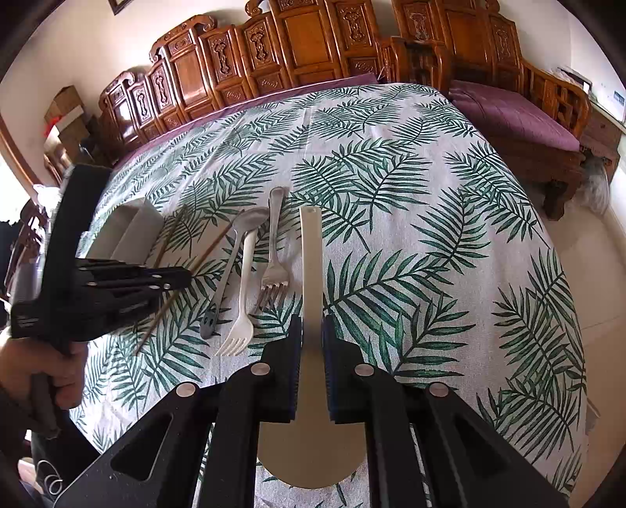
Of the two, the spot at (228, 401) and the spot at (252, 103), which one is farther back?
spot at (252, 103)
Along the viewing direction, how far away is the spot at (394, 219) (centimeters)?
22.5
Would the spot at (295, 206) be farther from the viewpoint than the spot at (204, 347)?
yes
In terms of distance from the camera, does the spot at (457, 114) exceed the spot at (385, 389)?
yes
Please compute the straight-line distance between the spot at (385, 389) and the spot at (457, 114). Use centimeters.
49.2
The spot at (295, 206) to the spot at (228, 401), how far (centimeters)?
23.2
